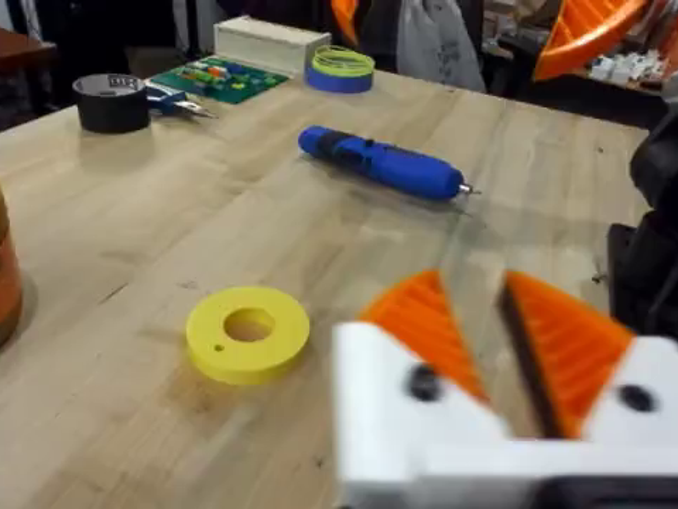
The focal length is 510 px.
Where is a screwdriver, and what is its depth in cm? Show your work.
Pixel: (383, 161)
Edge pixels: (378, 182), (390, 145)
Span in pixels = √((390 − 378)² + (182 − 145)²) = 39 px
Real span ≈ 4.5 cm
Distance = focal length × real span / span in pixels = 510 × 4.5 / 39 = 58.8 cm
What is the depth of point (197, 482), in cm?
29.1
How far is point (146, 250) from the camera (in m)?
0.460
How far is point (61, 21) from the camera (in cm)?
217.1
